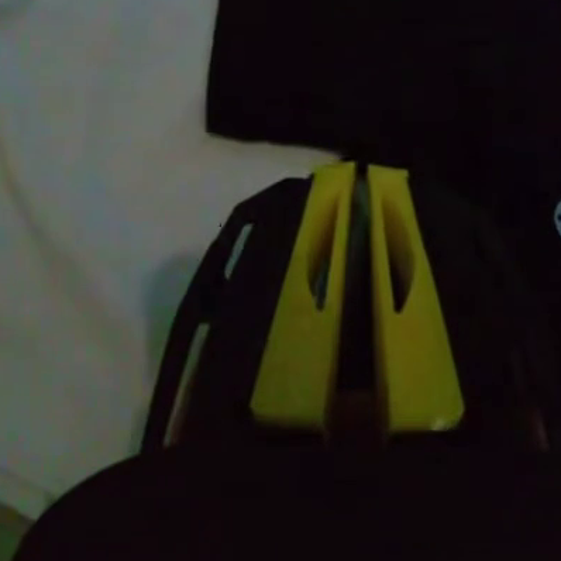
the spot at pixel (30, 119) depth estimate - 22 cm
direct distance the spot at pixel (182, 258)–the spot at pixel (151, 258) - 2 cm
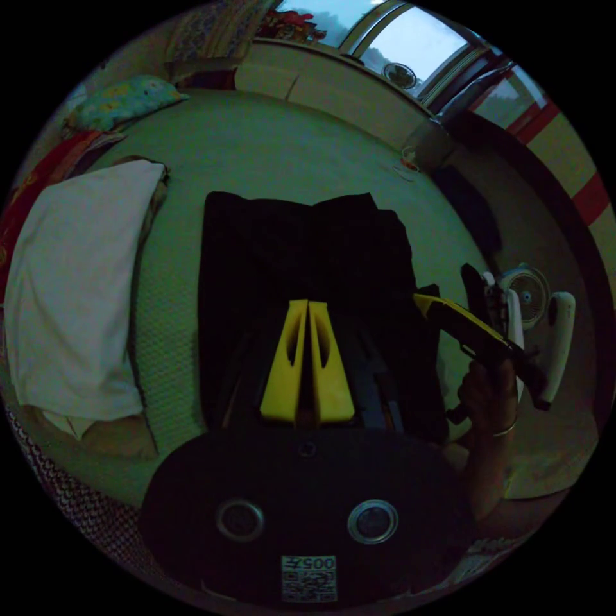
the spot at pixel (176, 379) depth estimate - 20 cm
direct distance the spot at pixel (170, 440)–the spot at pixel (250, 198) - 46 cm
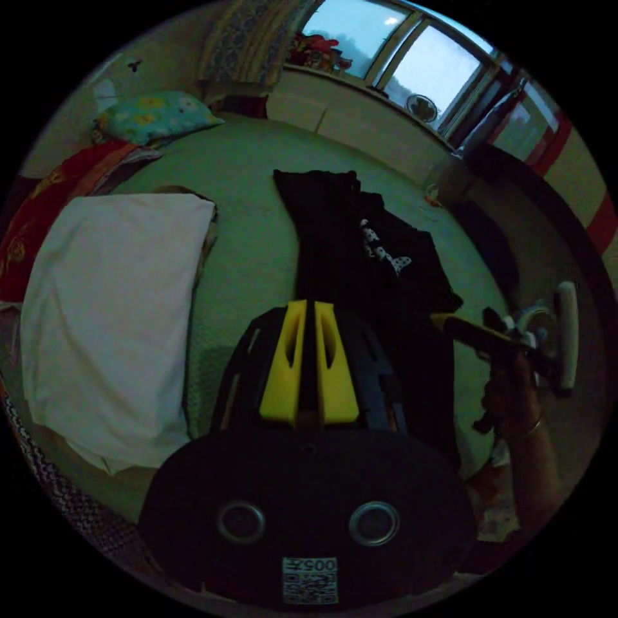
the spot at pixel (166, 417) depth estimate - 16 cm
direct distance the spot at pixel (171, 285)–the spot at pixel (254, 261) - 17 cm
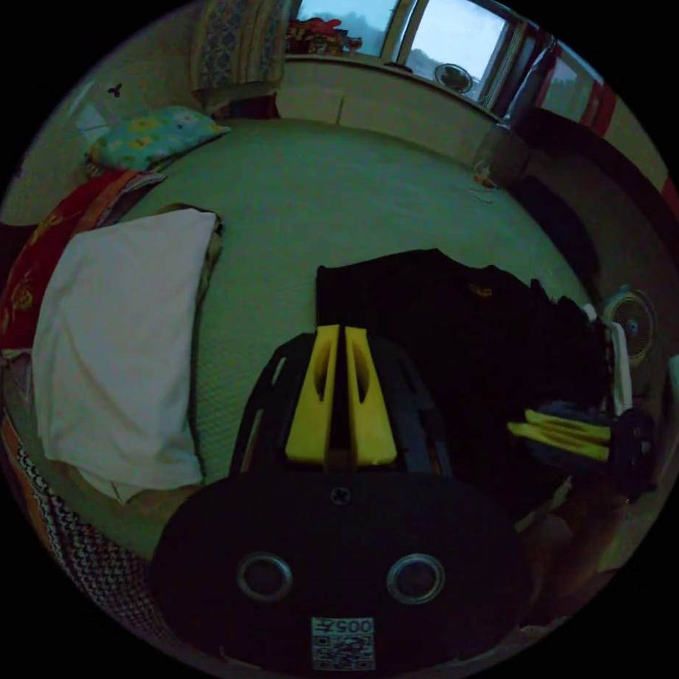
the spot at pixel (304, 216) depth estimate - 42 cm
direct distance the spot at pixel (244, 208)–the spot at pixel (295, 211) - 13 cm
